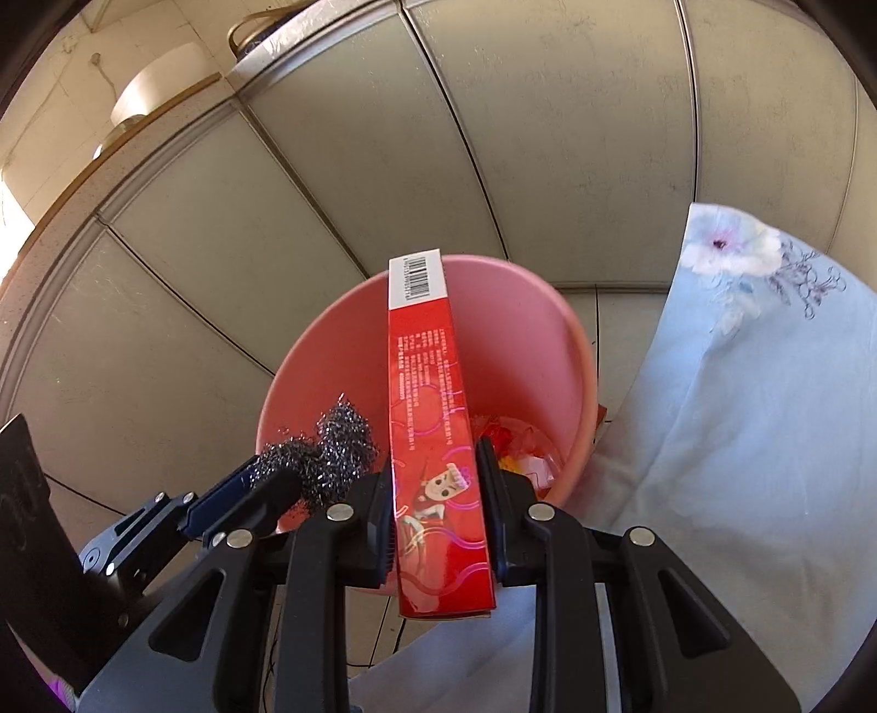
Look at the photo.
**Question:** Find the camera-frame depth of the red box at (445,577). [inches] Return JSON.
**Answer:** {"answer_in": 2.7}

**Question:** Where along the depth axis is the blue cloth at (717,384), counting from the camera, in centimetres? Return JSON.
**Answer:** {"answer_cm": 12.5}

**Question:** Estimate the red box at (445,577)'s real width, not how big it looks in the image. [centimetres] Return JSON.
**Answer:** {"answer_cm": 2.3}

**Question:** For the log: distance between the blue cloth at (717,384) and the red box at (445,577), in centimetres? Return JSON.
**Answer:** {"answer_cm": 15.2}

